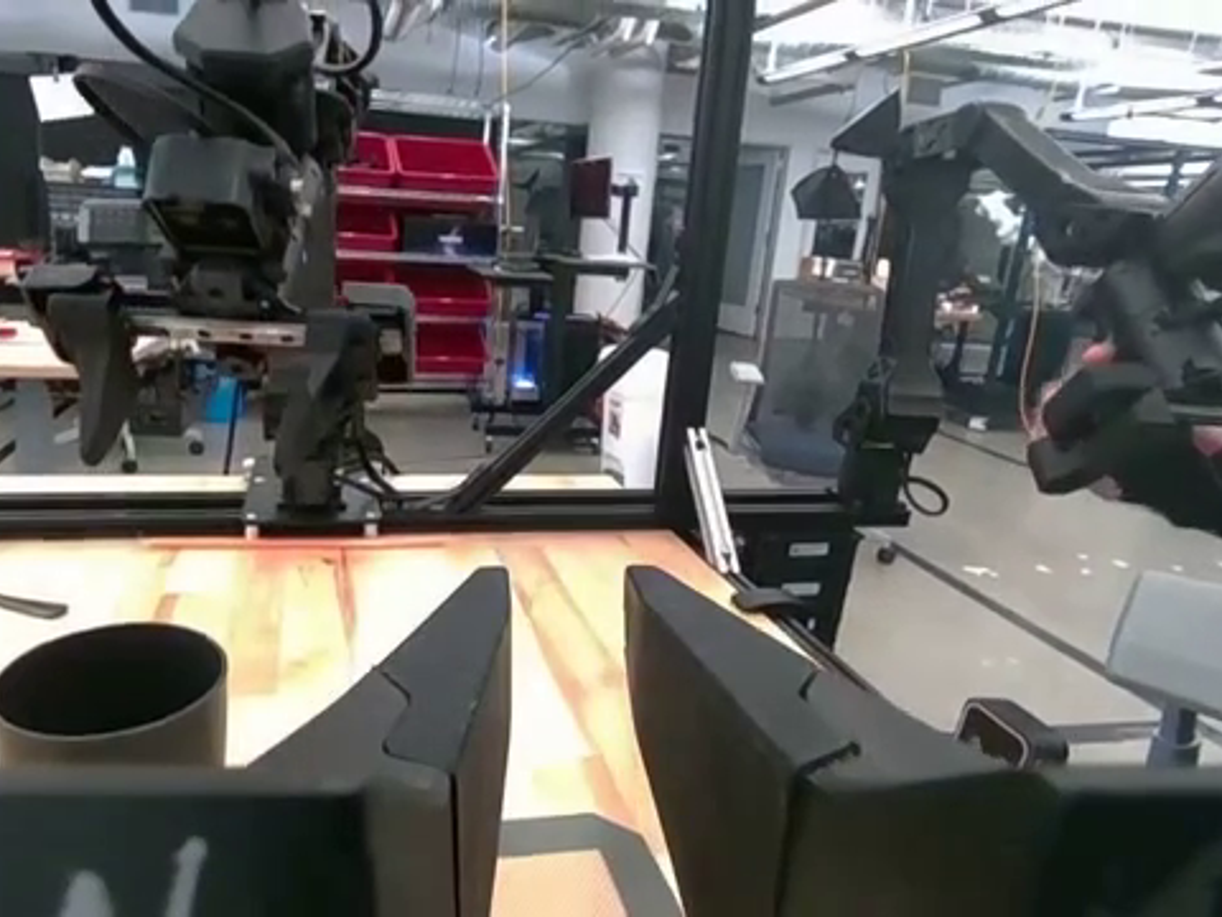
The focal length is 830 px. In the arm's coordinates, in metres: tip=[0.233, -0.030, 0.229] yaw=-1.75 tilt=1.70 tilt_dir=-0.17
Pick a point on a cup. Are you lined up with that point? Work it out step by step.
Cup: at (103, 701)
Spot straight below the gripper: below the picture
Gap right in the picture ≈ -0.156 m
Gap up in the picture ≈ 0.186 m
Picture right, in the arm's axes = (cos(yaw), sin(yaw)) = (cos(-1.75), sin(-1.75)) = (-0.178, -0.984)
Picture up, in the arm's axes = (-sin(yaw), cos(yaw)) = (0.984, -0.178)
Move = gap right × picture right + gap up × picture up = -0.156 × (-0.178, -0.984) + 0.186 × (0.984, -0.178) = (0.211, 0.120) m
Target = tip + move = (0.233, -0.030) + (0.211, 0.120) = (0.444, 0.090) m
Distance to move = √(0.211² + 0.120²) = 0.243 m
Lined up (within 0.02 m)? 0.243 ≥ 0.02, so no
